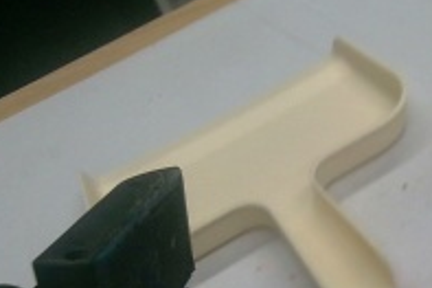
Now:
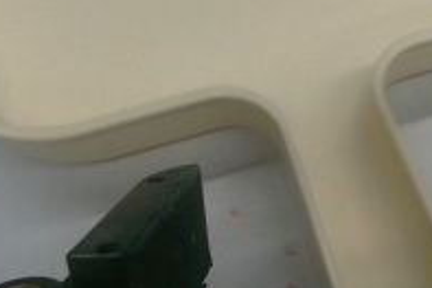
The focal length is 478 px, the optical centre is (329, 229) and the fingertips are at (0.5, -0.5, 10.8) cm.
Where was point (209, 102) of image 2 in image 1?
[235, 211]
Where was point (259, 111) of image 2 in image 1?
[260, 210]
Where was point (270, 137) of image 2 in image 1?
[269, 224]
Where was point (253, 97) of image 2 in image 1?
[256, 203]
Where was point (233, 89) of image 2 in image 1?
[246, 201]
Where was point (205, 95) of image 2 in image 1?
[232, 207]
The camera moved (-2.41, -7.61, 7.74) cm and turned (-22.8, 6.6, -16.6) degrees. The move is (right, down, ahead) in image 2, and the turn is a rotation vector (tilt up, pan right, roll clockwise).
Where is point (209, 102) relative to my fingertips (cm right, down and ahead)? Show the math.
Match in image 1: (235, 211)
Lens distortion: small
Without the rotation = (235, 211) rotated by (22.8, -6.6, 16.6) degrees = (203, -35)
Parallax in y = -35 - 102 = -137 px
Pixels from centre = -35 - 229 = -264 px
Depth = (focal length * move down - pixels from centre * move ahead) / parallax = (478 * (-7.61) - (-264) * 7.74) / (-137) = (-3637.58 - (-2043.36)) / (-137) = -1594.22 / (-137) = 11.6 cm
Right of the camera = (x - centre x) * depth / focal length = (209 - 329) * 11.6 / 478 = -2.9 cm
Down from the camera = (y - centre y) * depth / focal length = (102 - 229) * 11.6 / 478 = -3.1 cm
Offset = (right, down, depth) - fingertips = (-2.9, -3.1, 11.6) - (0.5, -0.5, 10.8) = (-3.4, -2.6, 0.8) cm
Between the fingers? no
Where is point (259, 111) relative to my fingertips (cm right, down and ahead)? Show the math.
Match in image 1: (260, 210)
Lens distortion: small
Without the rotation = (260, 210) rotated by (22.8, -6.6, 16.6) degrees = (231, -27)
Parallax in y = -27 - 111 = -138 px
Pixels from centre = -27 - 229 = -256 px
Depth = (focal length * move down - pixels from centre * move ahead) / parallax = (478 * (-7.61) - (-256) * 7.74) / (-138) = (-3637.58 - (-1981.44)) / (-138) = -1656.14 / (-138) = 12.0 cm
Right of the camera = (x - centre x) * depth / focal length = (259 - 329) * 12.0 / 478 = -1.8 cm
Down from the camera = (y - centre y) * depth / focal length = (111 - 229) * 12.0 / 478 = -3.0 cm
Offset = (right, down, depth) - fingertips = (-1.8, -3.0, 12.0) - (0.5, -0.5, 10.8) = (-2.3, -2.5, 1.2) cm
Between the fingers? no
